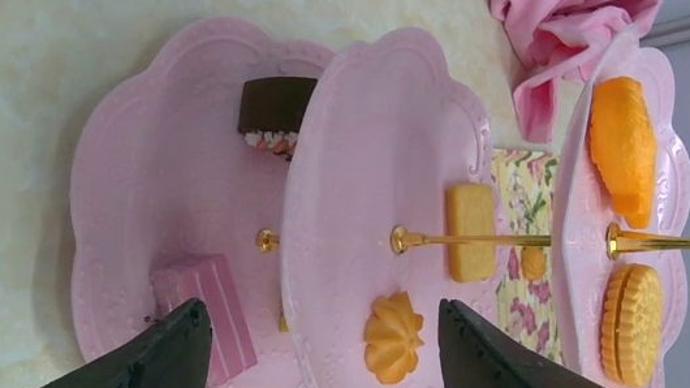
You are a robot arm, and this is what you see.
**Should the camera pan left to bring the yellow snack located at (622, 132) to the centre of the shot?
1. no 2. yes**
1

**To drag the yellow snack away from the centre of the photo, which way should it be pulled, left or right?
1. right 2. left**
1

